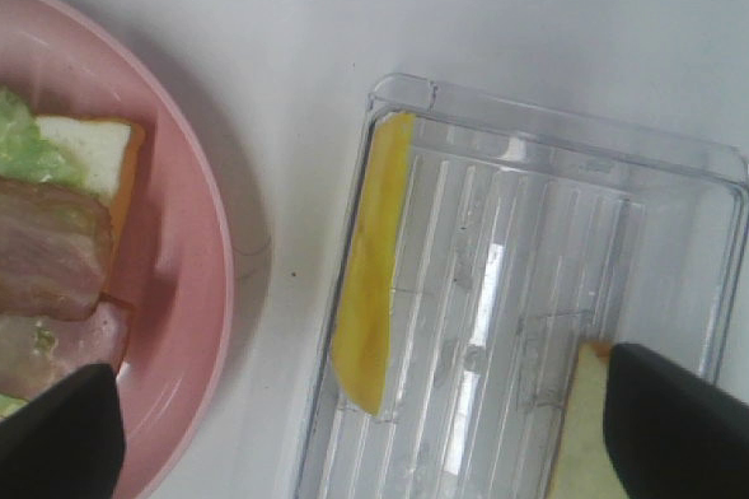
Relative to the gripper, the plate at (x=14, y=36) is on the left.
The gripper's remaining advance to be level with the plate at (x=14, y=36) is 13.9 centimeters.
